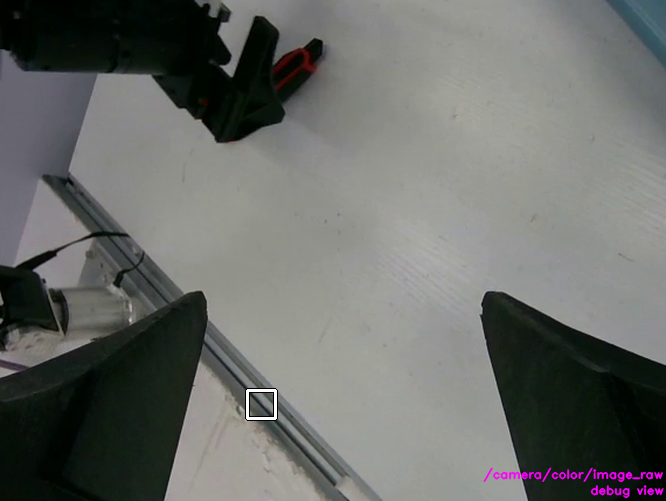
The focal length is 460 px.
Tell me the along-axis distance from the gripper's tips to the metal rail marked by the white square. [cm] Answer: 9.7 cm.
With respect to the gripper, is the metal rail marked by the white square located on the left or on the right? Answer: Left.
